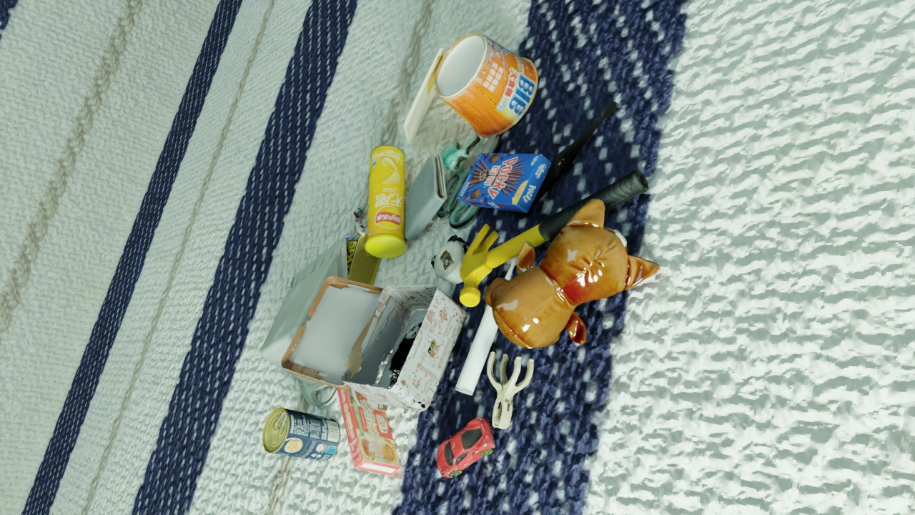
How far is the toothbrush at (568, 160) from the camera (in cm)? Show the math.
Edge pixels: (616, 102), (530, 207)
Actual size parallel to the image plane ≈ 19.6 cm
Apparent size = √((616 - 530)² + (207 - 102)²) = 136 px
Focal length ≈ 660 px
Depth = focal length · actual size / apparent size = 660 · 19.6 / 136 = 95.1 cm
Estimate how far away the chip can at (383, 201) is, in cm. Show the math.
Edge pixels: (385, 145), (385, 258)
Actual size parallel to the image plane ≈ 20.9 cm
Apparent size = 258 - 145 = 113 px
Depth = focal length · actual size / apparent size = 660 · 20.9 / 113 = 122.1 cm
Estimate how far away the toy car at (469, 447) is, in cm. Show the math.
Edge pixels: (437, 465), (491, 429)
Actual size parallel to the image plane ≈ 8.9 cm
Apparent size = √((491 - 437)² + (465 - 429)²) = 65 px
Depth = focal length · actual size / apparent size = 660 · 8.9 / 65 = 90.4 cm
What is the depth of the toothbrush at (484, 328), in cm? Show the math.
Edge pixels: (516, 259), (462, 393)
Actual size parallel to the image plane ≈ 20.7 cm
Apparent size = √((516 - 462)² + (393 - 259)²) = 144 px
Depth = focal length · actual size / apparent size = 660 · 20.7 / 144 = 94.9 cm
